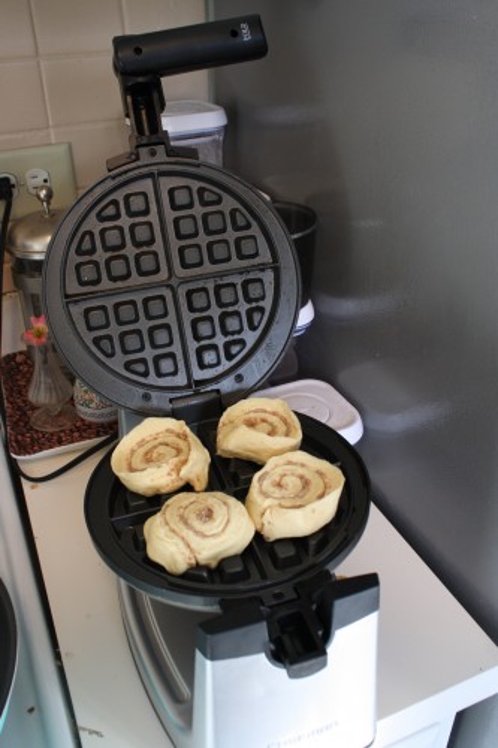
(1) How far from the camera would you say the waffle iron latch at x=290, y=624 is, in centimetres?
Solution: 64.4
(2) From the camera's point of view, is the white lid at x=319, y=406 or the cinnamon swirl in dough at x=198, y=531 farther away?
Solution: white lid
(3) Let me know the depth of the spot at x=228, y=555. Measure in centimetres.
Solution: 70.2
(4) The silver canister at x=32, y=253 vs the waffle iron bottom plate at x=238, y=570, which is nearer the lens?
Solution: waffle iron bottom plate
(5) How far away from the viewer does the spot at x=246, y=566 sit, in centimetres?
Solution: 70.4
